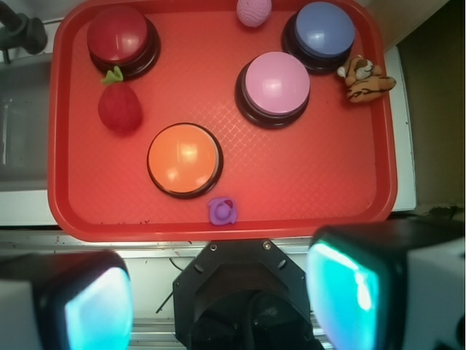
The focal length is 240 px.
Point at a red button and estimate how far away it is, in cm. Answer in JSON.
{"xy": [118, 37], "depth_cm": 26.0}
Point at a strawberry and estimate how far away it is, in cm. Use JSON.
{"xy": [118, 109], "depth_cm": 24.9}
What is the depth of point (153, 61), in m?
0.286
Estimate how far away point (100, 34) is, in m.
0.260
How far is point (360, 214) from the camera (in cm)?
28.6
